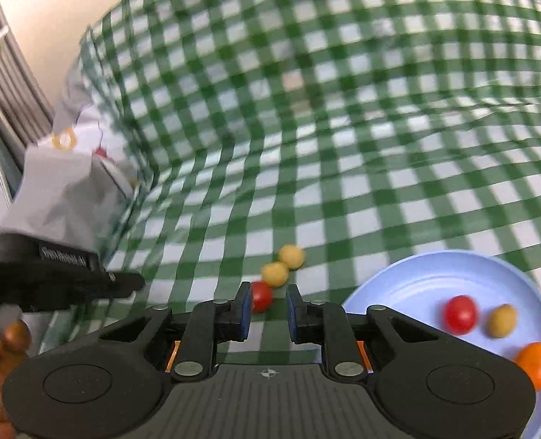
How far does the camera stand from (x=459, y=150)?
297 millimetres

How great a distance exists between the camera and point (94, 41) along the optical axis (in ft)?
1.37

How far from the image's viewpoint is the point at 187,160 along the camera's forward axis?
54.2cm

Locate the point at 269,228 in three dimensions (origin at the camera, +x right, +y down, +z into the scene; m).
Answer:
(-0.001, 0.010, 0.329)

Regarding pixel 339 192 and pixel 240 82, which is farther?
pixel 240 82

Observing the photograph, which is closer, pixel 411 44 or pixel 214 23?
pixel 411 44

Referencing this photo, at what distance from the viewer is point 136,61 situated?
0.43 metres

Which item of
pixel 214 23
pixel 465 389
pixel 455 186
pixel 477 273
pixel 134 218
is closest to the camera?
pixel 465 389

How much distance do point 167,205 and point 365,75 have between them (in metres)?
0.41

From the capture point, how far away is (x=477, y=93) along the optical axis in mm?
364

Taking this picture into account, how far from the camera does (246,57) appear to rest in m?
0.42

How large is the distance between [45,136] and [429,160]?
1105 mm

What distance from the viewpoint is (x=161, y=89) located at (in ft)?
1.51

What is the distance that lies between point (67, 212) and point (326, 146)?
0.43 metres

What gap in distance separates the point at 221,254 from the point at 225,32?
1.232ft

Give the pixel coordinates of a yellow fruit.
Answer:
(502, 321)

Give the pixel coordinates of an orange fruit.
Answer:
(536, 364)

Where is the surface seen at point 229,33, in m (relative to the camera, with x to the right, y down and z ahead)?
(-0.070, -0.323, 0.390)

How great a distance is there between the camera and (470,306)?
155 millimetres
